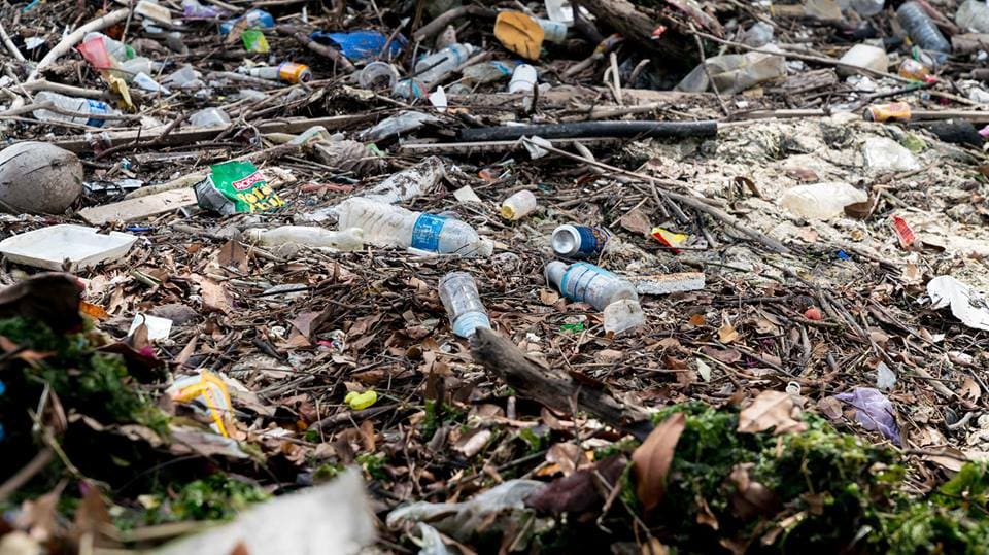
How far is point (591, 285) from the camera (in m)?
3.586
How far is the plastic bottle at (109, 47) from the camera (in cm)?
637.5
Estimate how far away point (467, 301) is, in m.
3.270
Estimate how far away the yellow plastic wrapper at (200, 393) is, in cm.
225.8
